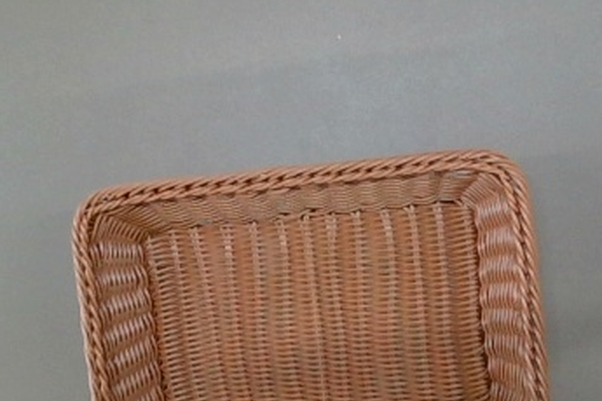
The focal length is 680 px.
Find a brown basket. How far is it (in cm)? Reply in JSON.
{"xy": [302, 328], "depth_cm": 55.3}
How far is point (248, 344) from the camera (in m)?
0.558
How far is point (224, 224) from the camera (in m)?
0.549
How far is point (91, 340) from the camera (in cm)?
49.7
